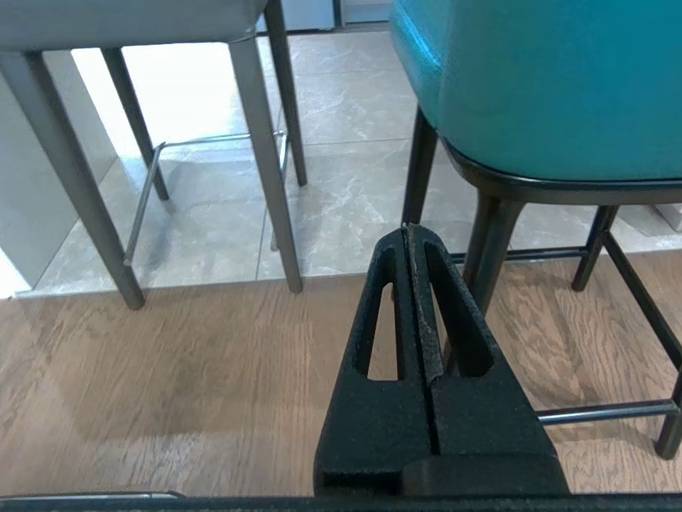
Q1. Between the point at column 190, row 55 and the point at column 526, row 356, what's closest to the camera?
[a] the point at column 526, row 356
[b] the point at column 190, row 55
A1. a

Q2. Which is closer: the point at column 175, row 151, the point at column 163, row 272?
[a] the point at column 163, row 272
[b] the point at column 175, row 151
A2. a

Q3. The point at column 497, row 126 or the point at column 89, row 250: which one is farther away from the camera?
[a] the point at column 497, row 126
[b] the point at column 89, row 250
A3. b

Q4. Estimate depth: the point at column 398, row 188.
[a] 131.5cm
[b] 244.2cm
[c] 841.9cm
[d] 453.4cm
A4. a

